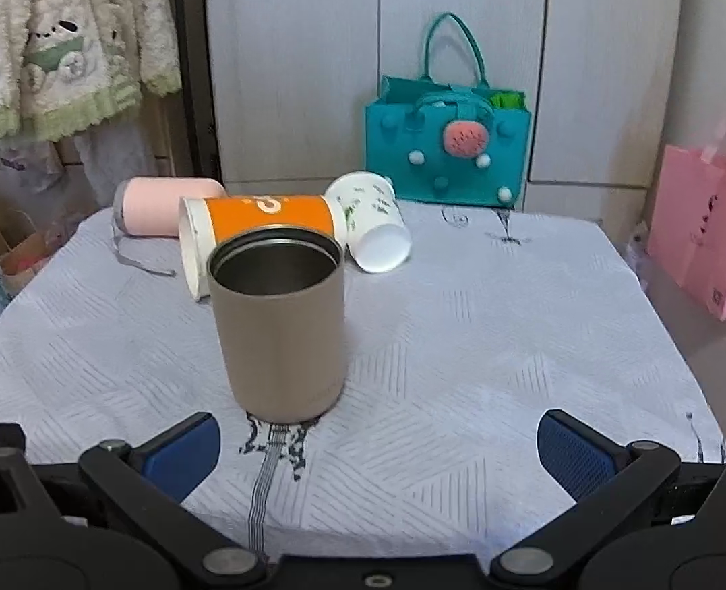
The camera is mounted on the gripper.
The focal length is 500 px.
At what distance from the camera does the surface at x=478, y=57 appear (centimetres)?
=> Roughly 93.3 cm from the viewpoint.
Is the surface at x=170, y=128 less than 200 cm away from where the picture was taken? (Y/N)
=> Y
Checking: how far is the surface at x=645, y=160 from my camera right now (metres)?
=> Its depth is about 1.107 m.
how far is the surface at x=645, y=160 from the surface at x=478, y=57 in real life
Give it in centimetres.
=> Around 53.5 cm, point to point.
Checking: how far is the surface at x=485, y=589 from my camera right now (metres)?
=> I'd say 0.052 m.
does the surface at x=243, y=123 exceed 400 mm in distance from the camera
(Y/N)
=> Y
